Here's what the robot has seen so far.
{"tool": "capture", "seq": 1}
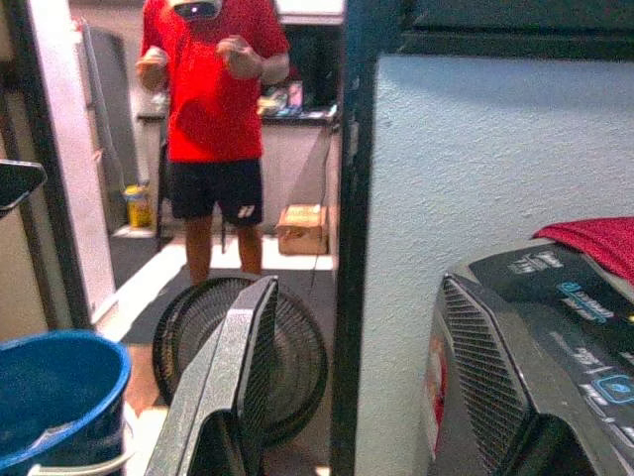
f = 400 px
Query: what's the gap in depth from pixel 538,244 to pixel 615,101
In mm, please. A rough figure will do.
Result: Around 72 mm, I think.
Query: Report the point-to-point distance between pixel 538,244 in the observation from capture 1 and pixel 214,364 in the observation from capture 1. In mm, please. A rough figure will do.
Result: About 369 mm.
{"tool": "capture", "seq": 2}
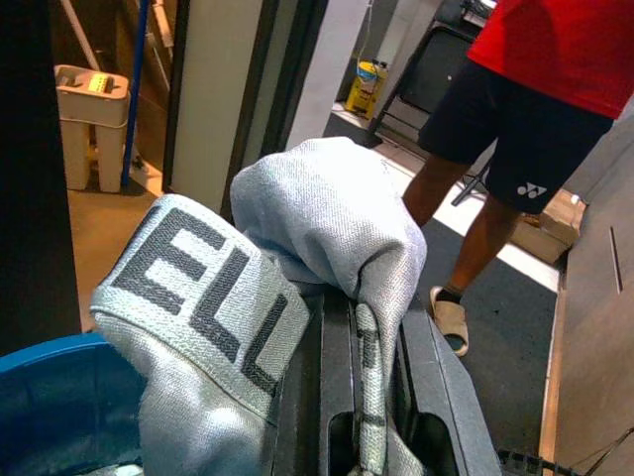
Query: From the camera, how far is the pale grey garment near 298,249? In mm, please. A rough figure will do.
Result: 92 mm from the camera.
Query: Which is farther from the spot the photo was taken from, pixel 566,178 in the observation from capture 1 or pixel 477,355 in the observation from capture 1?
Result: Farther: pixel 566,178 in the observation from capture 1
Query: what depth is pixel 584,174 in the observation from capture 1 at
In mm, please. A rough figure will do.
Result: I'd say 468 mm.
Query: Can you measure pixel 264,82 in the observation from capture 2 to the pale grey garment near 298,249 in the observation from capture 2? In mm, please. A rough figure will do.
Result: Approximately 945 mm.
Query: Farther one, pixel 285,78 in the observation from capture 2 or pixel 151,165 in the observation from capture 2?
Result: Pixel 151,165 in the observation from capture 2, it's more distant.
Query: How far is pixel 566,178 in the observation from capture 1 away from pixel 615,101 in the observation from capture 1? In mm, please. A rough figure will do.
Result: My estimate is 94 mm.
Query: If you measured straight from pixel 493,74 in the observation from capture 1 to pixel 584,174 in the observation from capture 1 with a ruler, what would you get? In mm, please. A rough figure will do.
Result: Looks like 164 mm.
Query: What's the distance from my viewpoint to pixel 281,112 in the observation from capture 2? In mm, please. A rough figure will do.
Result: About 1027 mm from the camera.
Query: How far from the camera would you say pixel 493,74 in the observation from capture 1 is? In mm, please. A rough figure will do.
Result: Looks like 432 mm.
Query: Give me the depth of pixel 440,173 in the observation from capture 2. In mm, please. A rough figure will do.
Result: Looks like 1058 mm.
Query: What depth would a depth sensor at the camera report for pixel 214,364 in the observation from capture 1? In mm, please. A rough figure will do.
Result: Maybe 72 mm.
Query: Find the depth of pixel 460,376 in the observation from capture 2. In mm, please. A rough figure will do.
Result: Somewhere near 76 mm.
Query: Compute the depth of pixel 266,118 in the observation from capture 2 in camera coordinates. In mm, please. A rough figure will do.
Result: Roughly 1042 mm from the viewpoint.
